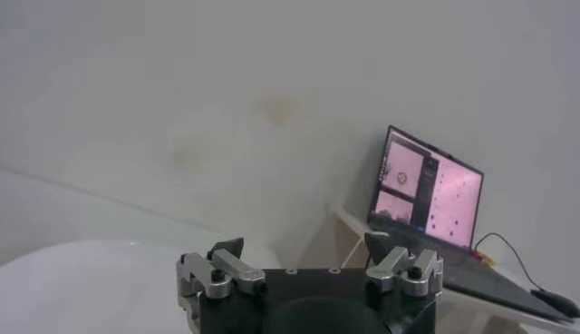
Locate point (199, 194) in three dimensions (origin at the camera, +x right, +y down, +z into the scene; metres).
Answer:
(-0.216, 0.052, 0.698)

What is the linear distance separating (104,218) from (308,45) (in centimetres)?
57.6

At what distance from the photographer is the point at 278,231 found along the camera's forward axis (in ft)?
2.54

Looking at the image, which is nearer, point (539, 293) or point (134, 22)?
point (134, 22)

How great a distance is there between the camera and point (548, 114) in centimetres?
95.6

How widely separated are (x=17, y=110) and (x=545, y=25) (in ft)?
4.50

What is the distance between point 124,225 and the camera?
56.0cm

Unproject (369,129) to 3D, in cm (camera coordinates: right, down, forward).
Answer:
(20.6, -11.5, 80.1)

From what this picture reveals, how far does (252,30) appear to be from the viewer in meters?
0.68

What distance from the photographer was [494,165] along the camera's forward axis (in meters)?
0.93

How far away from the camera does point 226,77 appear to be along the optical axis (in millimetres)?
675

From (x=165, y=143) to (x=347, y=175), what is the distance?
0.46 m

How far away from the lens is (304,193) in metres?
0.78

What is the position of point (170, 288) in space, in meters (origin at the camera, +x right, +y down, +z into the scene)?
(-0.178, 0.169, 0.434)

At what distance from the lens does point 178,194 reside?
0.68 metres

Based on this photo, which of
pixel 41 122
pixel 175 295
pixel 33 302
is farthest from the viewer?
pixel 41 122

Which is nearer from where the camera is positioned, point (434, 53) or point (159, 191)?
point (159, 191)

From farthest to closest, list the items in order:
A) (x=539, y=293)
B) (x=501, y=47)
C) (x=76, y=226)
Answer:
(x=501, y=47), (x=539, y=293), (x=76, y=226)

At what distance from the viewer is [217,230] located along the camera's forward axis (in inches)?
28.32

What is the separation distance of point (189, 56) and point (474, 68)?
2.563ft

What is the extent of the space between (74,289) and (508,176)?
1.14m

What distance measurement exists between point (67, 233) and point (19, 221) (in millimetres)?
64

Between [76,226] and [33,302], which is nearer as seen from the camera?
[33,302]
